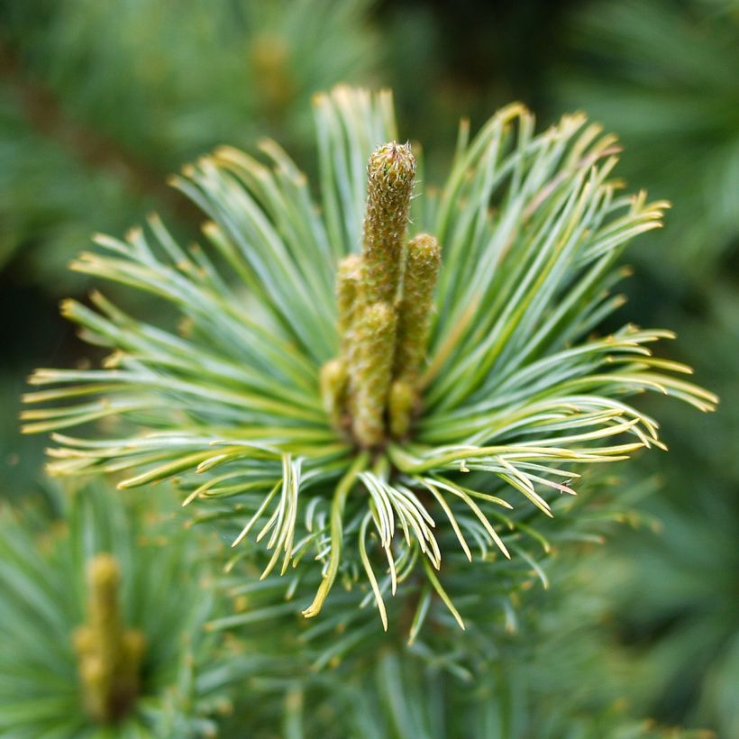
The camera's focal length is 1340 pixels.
Tell me the width of the conifer needle bundle at (x=375, y=346) in the real world. [cm] Just the number.
=> 11
Distance of the catkin-like cone at (x=107, y=646) from the lens (cm)? Just the number.
=> 24
Give the true size of the catkin-like cone at (x=107, y=646) along its longest axis. [cm] Just the number.
=> 3
